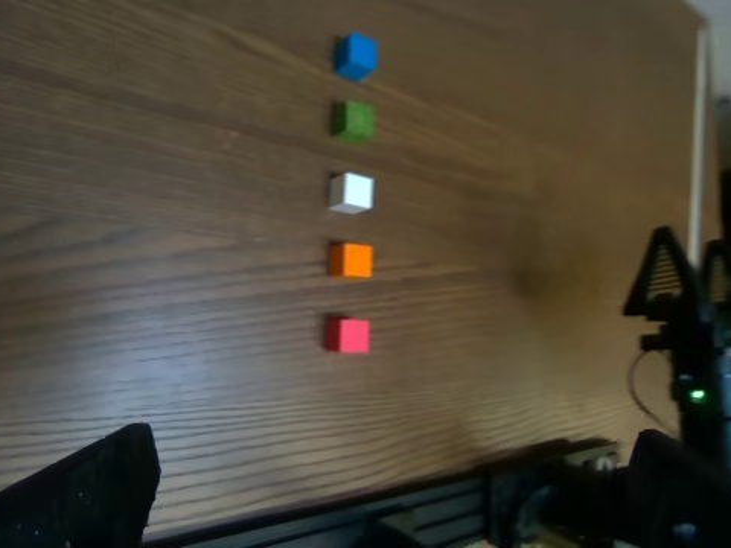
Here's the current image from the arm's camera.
(1) Depth difference? pixel column 664, row 23 vs. pixel column 185, row 425. Report lengths in cm.
Solution: 46.6
(2) Could you check if pixel column 710, row 267 is closer to the camera than 80 centimetres? (yes/no)
Solution: Yes.
(3) Camera-to-pixel column 418, row 422 range? Report lengths in cm.
Solution: 45.1
(4) Determine whether pixel column 253, row 426 is positioned farther from the camera than pixel column 510, row 306. (yes/no)
Solution: No.
(5) Camera-to-pixel column 704, row 37 range? Report lengths in cm.
Solution: 90.2
(6) What distance is there between pixel column 510, row 306 and pixel column 664, row 23? Report lengths in cm.
Solution: 63.7
